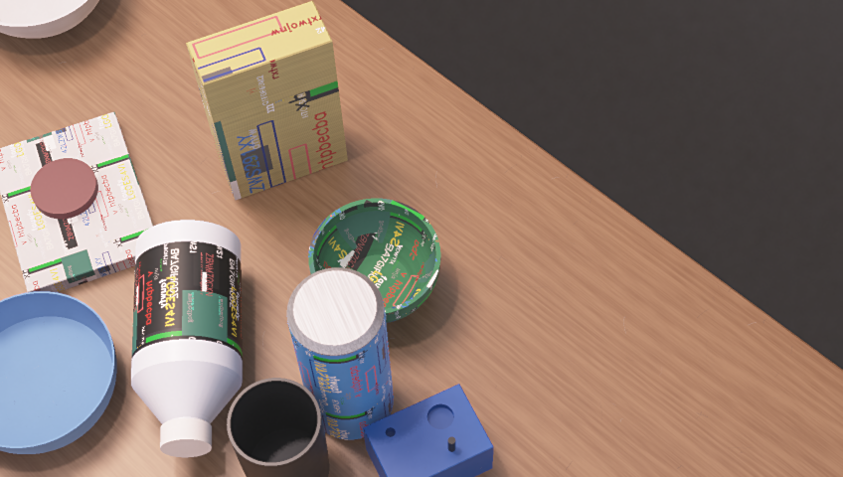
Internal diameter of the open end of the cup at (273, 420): 0.049 m
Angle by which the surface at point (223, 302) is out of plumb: 40°
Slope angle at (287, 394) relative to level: 90°
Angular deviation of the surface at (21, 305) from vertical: 10°
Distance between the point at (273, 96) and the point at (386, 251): 0.129 m
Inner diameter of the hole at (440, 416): 0.016 m
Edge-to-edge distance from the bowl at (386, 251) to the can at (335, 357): 0.015 m
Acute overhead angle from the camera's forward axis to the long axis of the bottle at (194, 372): 2°
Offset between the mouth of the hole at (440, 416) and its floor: 0.005 m
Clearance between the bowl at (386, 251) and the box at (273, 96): 0.058 m
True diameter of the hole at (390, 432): 0.006 m
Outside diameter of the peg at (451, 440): 0.004 m
